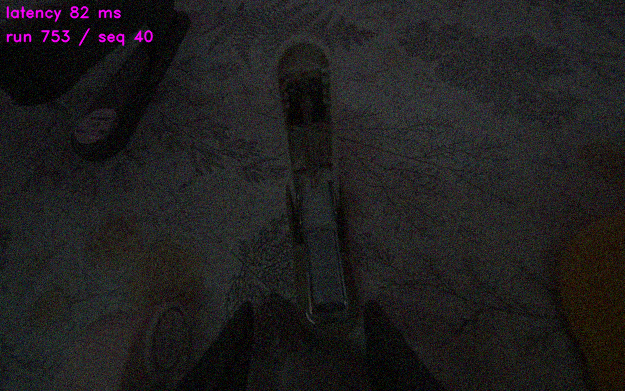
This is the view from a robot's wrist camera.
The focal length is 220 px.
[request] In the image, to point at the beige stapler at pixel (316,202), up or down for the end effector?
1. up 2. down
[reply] 1. up
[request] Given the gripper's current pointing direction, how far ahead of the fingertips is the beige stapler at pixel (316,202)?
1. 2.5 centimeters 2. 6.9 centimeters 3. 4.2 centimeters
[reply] 1. 2.5 centimeters
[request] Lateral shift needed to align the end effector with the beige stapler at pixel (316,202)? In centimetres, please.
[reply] 0.5 centimeters right
